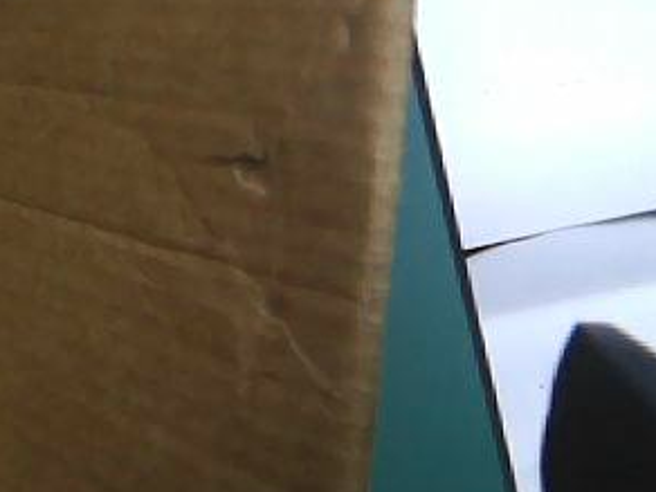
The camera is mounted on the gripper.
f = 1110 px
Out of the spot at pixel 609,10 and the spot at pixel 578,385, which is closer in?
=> The spot at pixel 578,385
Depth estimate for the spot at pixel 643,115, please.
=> 0.305 m
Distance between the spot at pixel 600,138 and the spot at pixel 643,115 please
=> 0.013 m
